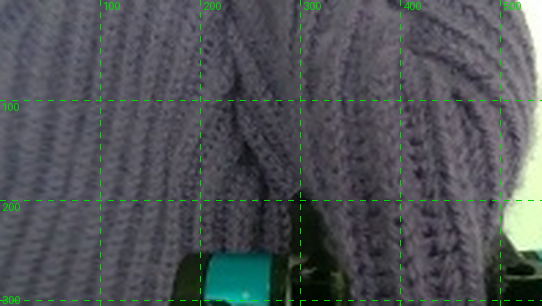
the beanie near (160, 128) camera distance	0.110 meters
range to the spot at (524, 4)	0.139 meters
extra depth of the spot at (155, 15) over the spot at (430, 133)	0.028 meters
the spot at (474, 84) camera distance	0.092 meters
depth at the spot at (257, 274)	0.084 meters
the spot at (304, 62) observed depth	0.094 meters
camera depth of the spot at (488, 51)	0.094 meters
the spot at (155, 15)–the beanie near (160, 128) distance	0.021 meters
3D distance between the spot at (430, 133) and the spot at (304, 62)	0.023 meters
